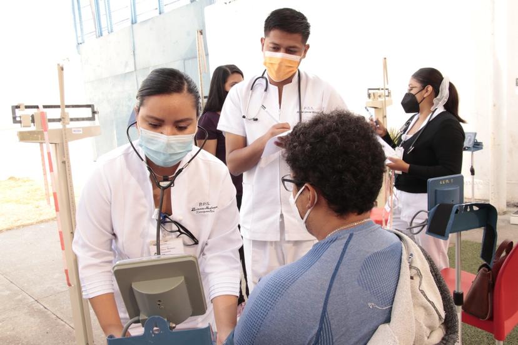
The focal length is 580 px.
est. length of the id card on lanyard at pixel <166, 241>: 0.12 metres.
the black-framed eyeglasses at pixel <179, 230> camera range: 1.63 metres.
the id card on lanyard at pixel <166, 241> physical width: 0.08 metres.
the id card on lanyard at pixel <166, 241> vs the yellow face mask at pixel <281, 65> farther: The yellow face mask.
